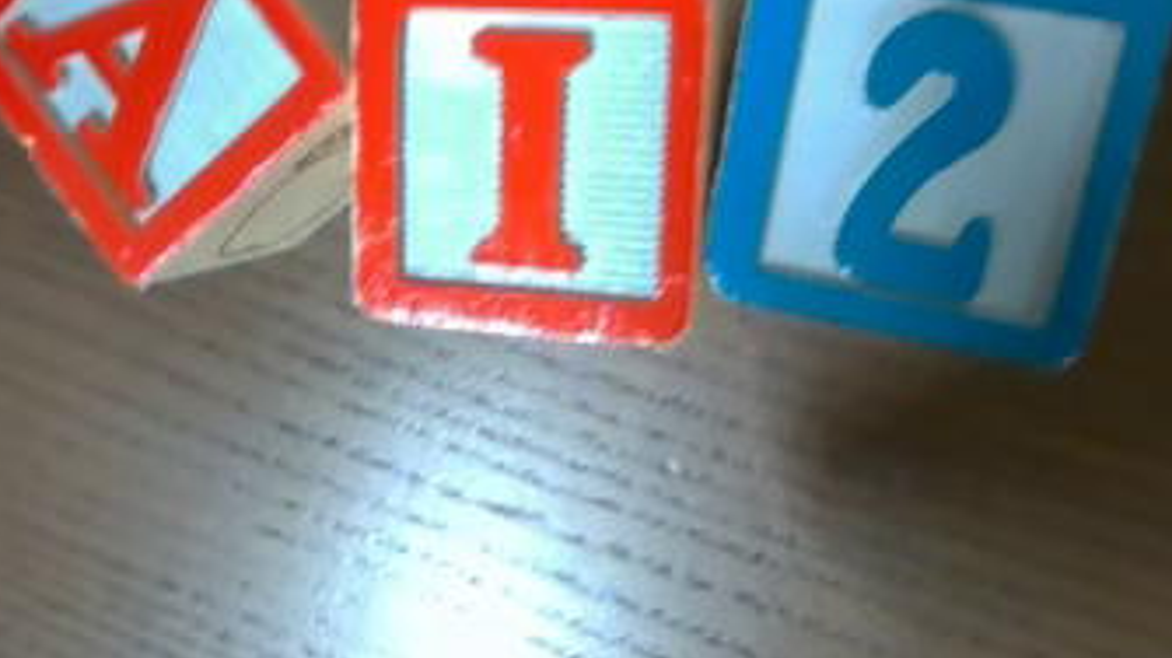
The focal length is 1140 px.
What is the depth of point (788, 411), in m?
0.12
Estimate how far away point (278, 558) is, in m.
0.14
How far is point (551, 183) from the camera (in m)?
0.09
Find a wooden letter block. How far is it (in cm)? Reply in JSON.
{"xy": [540, 68], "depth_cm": 9.0}
